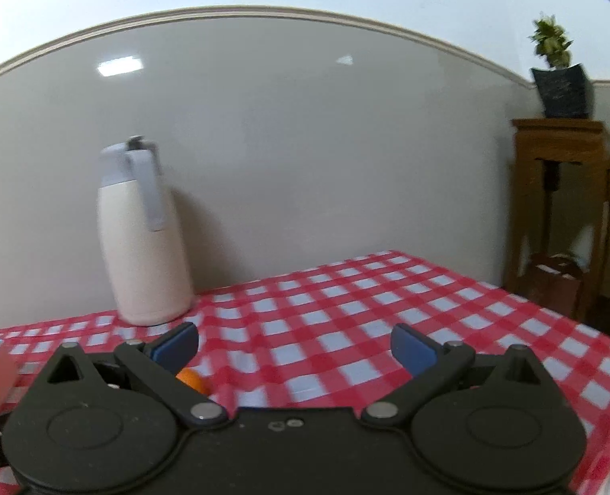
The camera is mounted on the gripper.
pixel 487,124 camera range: 71.7cm.
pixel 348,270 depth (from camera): 52.8cm.
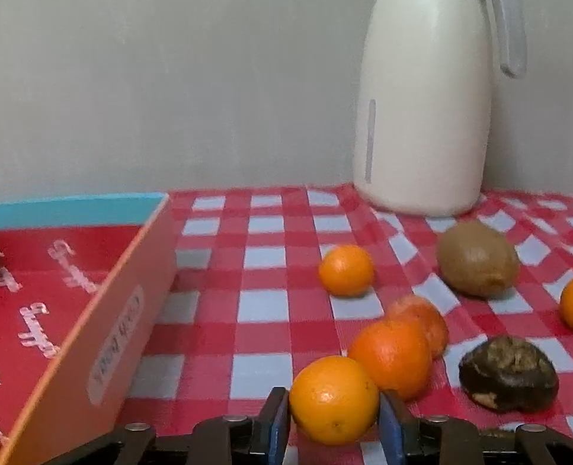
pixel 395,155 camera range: 36.9cm.
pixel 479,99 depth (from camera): 34.8cm.
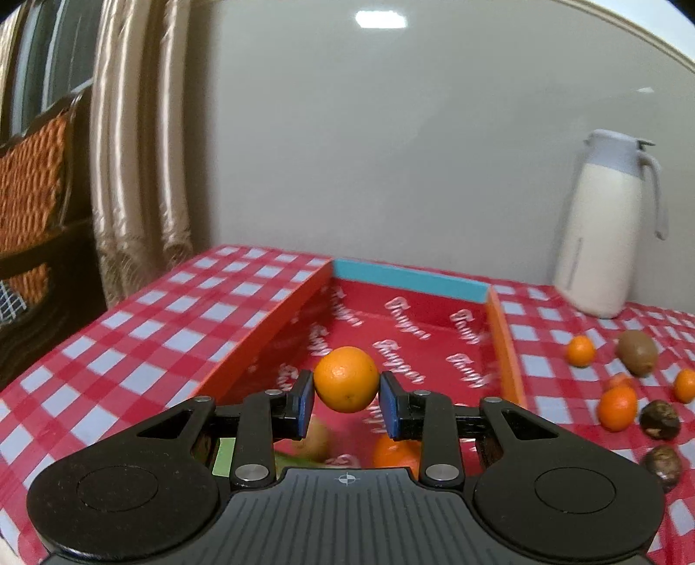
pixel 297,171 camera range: 51.6cm.
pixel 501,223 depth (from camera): 46.9cm.
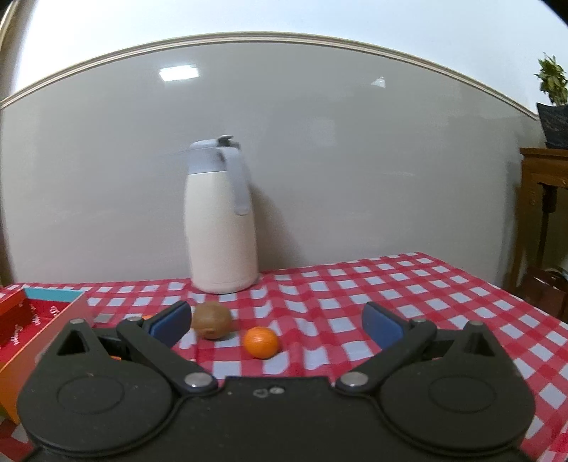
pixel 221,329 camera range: 29.8cm.
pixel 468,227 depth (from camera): 65.5cm.
